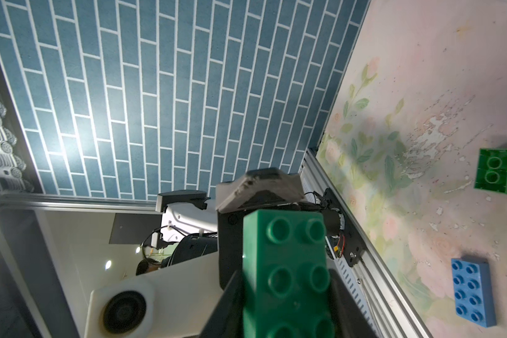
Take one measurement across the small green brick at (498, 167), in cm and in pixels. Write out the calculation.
Real size ≈ 4.8 cm
Endpoints: (495, 191), (502, 148)
Apparent size = √((502 - 495)² + (191 - 148)²) = 44 px
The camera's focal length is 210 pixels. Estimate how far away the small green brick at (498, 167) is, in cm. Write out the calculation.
Distance from the camera = focal length × real size / apparent size = 210 × 4.8 / 44 = 22.9 cm
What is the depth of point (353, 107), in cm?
54.7
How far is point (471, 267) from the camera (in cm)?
25.4
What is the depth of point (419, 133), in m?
0.361
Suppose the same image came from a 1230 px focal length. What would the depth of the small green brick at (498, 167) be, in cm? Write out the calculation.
Distance from the camera = focal length × real size / apparent size = 1230 × 4.8 / 44 = 134.2 cm
